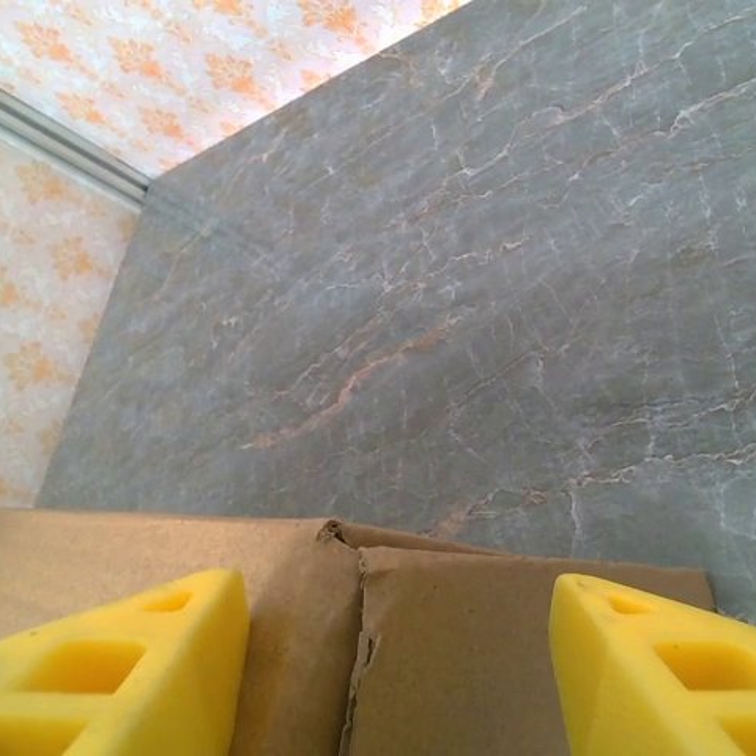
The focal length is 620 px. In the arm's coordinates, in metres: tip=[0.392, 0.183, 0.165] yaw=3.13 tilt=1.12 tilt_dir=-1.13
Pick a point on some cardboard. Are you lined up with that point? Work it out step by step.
Cardboard: pixel (14, 570)
Where the gripper would land if lowered straight down: (471, 614)
Error right in the picture ≈ -0.130 m
Error up in the picture ≈ 0.017 m
Picture right, in the arm's axes = (cos(yaw), sin(yaw)) = (cos(3.13), sin(3.13)) = (-1.000, 0.012)
Picture up, in the arm's axes = (-sin(yaw), cos(yaw)) = (-0.012, -1.000)
Move = error right × picture right + error up × picture up = -0.130 × (-1.000, 0.012) + 0.017 × (-0.012, -1.000) = (0.130, -0.019) m
Goal = tip + move = (0.392, 0.183) + (0.130, -0.019) = (0.522, 0.164) m
Distance to move = √(0.130² + (-0.019)²) = 0.131 m
Lined up (within 0.02 m)? 0.131 ≥ 0.02, so no
